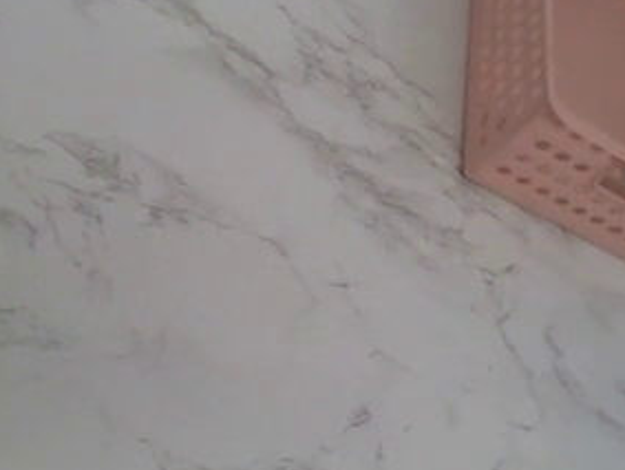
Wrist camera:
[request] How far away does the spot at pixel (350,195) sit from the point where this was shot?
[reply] Maybe 48.5 cm.
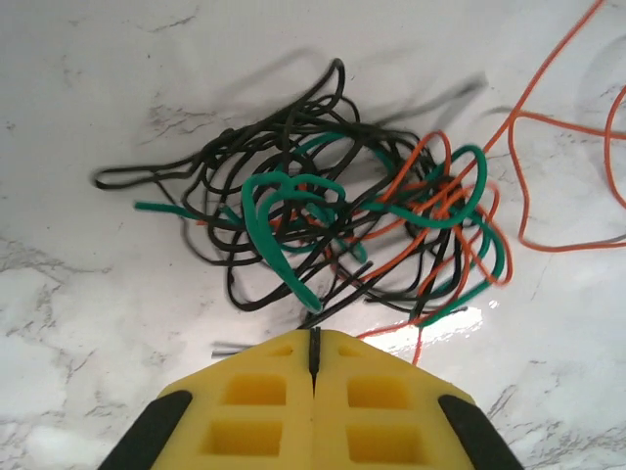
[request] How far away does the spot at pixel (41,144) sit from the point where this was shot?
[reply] Maybe 15.4 cm.
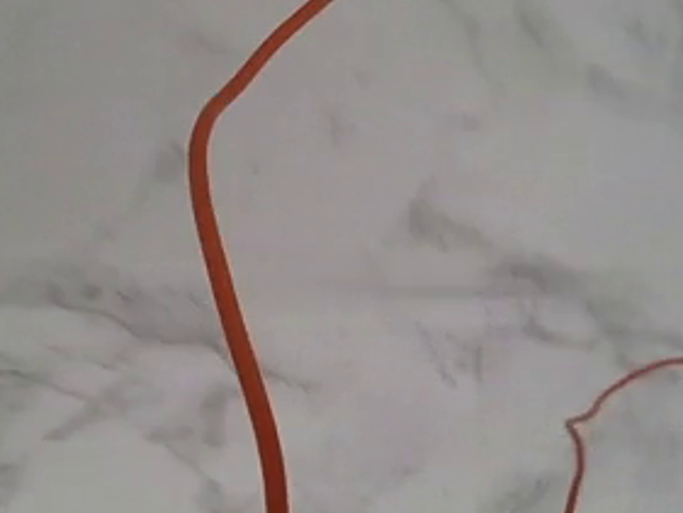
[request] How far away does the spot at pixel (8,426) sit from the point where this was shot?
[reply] Maybe 24.2 cm.
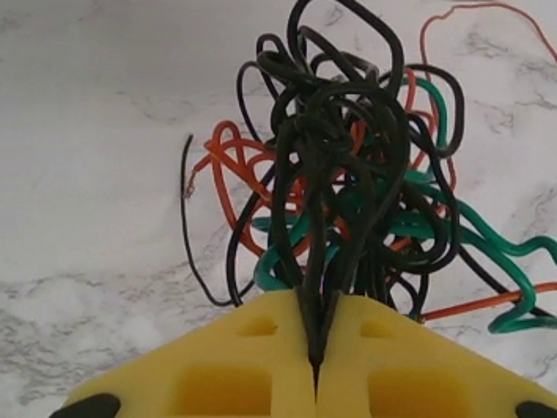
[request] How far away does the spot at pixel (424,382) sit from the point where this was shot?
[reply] Maybe 7.4 cm.
